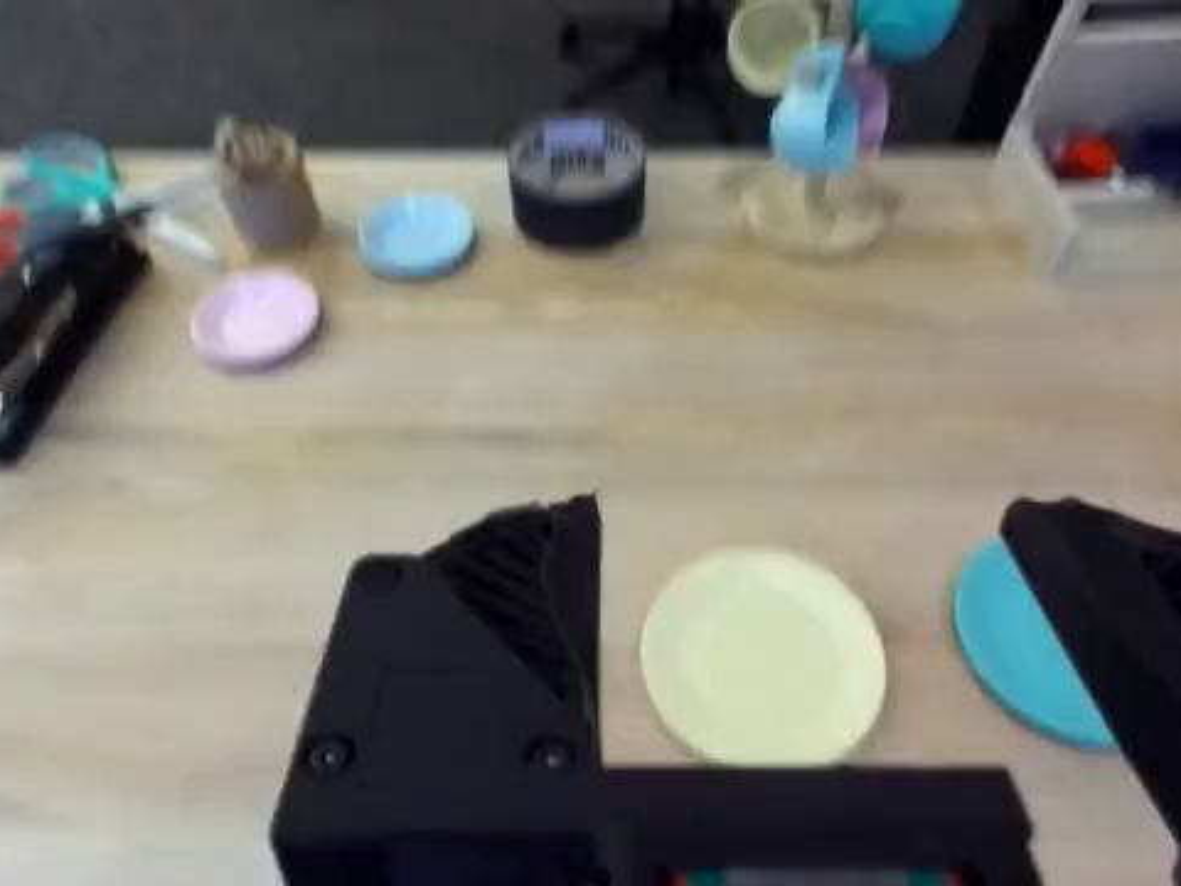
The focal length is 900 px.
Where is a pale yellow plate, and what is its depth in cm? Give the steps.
Position in the image: (763, 653)
Endpoints: (640, 657), (884, 657)
Span in pixels = 884 - 640 = 244 px
Physical span ~ 11.5 cm
Distance from the camera = focal length * physical span / span in pixels = 900 * 11.5 / 244 = 42.4 cm
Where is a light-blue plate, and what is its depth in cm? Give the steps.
Position in the image: (1014, 653)
Endpoints: (965, 563), (1064, 742)
Span in pixels = sqrt((1064 - 965)**2 + (742 - 563)**2) = 205 px
Physical span ~ 9.2 cm
Distance from the camera = focal length * physical span / span in pixels = 900 * 9.2 / 205 = 40.4 cm
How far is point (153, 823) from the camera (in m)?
0.391
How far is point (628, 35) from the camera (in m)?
2.410
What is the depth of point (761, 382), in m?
0.539
